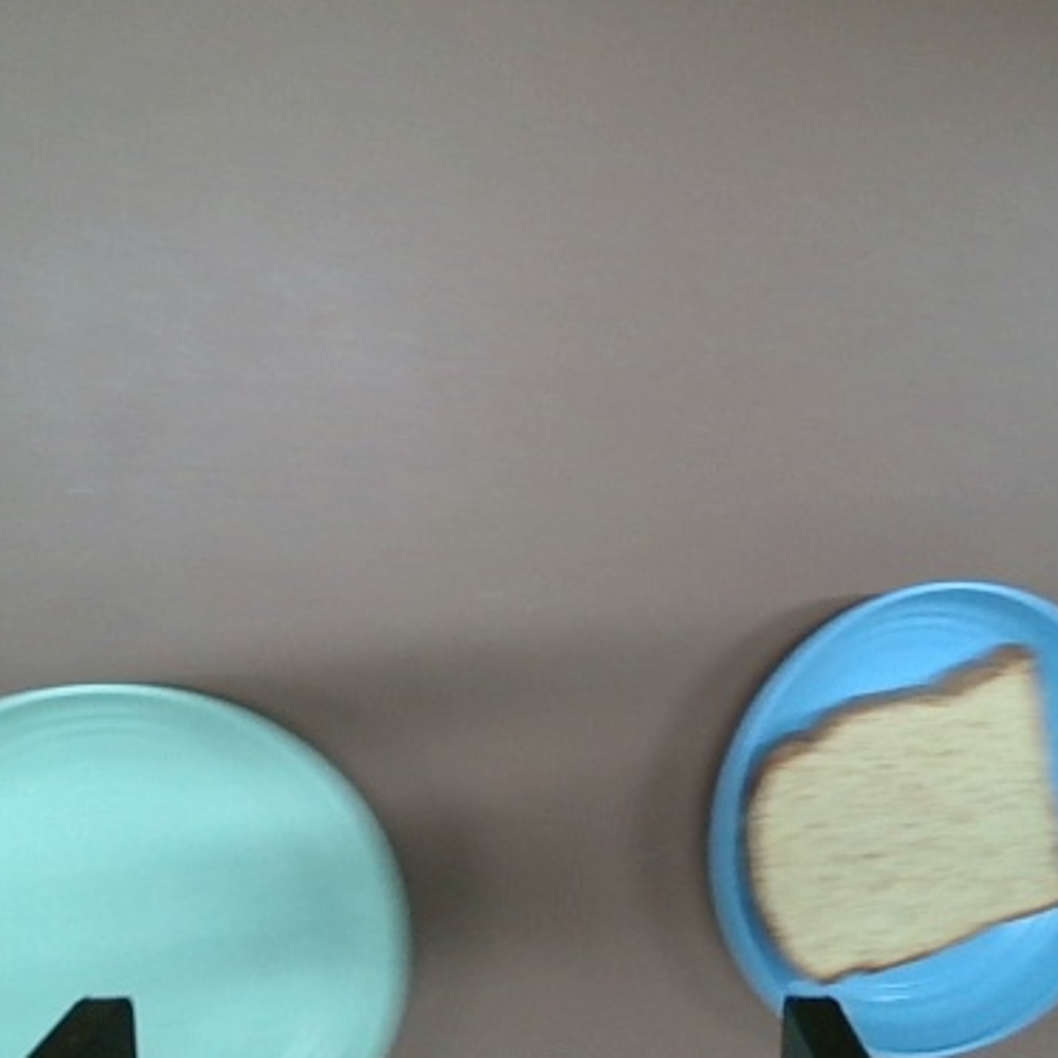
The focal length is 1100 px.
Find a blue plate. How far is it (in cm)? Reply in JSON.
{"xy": [954, 1002], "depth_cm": 46.7}
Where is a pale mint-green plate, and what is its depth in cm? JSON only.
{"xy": [55, 847], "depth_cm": 37.8}
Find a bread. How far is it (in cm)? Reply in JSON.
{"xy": [903, 833], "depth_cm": 45.1}
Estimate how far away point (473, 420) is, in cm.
40.5
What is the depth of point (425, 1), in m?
0.385
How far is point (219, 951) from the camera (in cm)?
39.4
